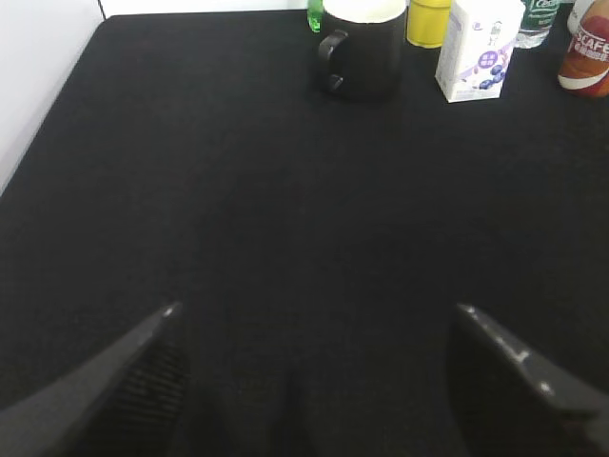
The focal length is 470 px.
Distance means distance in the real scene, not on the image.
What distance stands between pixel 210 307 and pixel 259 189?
117mm

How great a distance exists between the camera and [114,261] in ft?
1.17

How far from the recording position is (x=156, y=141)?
17.68 inches

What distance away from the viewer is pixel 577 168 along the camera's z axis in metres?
0.41

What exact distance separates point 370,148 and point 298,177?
78 mm

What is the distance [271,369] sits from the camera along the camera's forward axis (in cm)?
29.7

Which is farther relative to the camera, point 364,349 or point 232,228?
point 232,228

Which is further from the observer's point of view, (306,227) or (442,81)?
(442,81)

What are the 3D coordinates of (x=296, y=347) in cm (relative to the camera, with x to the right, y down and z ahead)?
(-0.5, 8.8, 30.7)

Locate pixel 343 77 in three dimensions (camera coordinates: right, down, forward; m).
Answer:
(0.040, -0.138, 0.479)

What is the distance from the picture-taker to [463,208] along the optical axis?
0.38 metres

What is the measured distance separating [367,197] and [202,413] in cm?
20.9

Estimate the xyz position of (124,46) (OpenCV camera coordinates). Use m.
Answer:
(-0.217, -0.200, 0.567)

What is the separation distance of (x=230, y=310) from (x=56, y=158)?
0.24m

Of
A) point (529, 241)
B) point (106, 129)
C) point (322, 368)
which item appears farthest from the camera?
point (106, 129)

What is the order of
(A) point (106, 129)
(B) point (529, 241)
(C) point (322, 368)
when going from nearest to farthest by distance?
(C) point (322, 368) → (B) point (529, 241) → (A) point (106, 129)

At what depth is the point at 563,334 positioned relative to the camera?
12.20 inches

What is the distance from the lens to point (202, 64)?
538 mm

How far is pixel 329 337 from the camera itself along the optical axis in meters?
0.31

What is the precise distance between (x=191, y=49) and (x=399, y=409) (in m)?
0.46

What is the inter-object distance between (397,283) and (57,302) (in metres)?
0.24

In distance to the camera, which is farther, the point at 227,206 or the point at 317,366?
the point at 227,206

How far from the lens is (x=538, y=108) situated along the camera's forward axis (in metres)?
0.47
